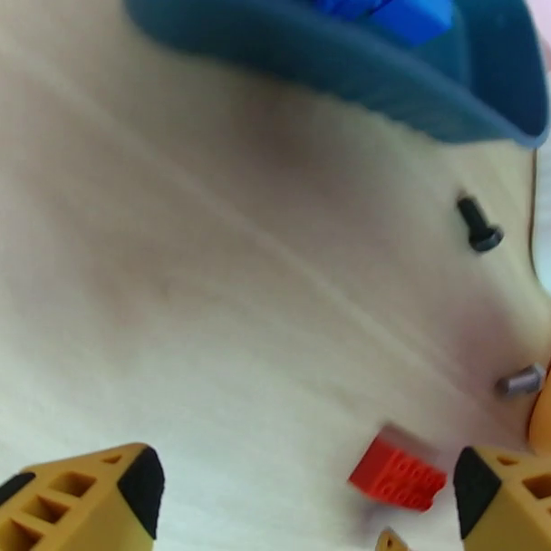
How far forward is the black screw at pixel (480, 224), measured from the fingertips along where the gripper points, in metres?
Looks like 0.148 metres.

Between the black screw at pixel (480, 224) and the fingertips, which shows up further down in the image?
In the image, the fingertips appear further down.

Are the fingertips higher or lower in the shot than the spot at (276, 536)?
The fingertips are higher in the shot.

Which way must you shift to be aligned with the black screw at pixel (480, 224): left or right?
That's right.

